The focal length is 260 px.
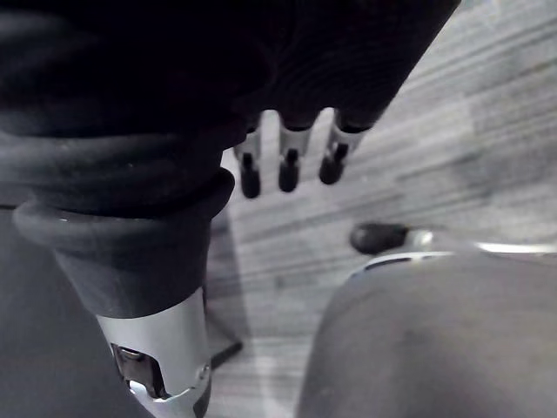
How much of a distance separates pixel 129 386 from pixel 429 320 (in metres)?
0.135

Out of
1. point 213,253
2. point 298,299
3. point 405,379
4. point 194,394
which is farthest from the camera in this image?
point 213,253

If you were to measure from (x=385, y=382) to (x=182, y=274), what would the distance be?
0.098 meters

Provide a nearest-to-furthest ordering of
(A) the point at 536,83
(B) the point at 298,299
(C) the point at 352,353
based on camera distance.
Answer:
(C) the point at 352,353, (A) the point at 536,83, (B) the point at 298,299

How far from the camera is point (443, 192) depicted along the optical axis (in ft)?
1.663

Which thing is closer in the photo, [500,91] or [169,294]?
[169,294]

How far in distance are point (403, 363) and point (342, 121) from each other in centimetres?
11.0

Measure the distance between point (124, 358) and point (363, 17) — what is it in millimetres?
102

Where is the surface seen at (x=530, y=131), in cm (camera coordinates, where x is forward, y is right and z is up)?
(44.4, 44.4, 15.0)

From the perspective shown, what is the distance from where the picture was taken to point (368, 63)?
0.075 metres

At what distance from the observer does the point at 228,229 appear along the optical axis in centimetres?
75.3

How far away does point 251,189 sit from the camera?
17.1 centimetres

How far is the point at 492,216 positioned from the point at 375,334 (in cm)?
48.7

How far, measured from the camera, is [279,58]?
66 mm

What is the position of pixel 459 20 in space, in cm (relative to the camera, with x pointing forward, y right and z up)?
(47.2, 34.2, 36.3)

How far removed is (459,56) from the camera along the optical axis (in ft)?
1.567

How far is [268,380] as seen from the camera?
713mm

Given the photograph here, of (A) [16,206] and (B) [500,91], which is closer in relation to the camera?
(A) [16,206]

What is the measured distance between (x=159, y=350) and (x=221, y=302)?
0.748m

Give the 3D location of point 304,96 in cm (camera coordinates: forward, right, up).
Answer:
(8.7, 1.1, 4.1)

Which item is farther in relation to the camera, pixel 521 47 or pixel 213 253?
pixel 213 253

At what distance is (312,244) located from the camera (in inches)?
25.02

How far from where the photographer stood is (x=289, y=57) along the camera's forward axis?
0.069 m
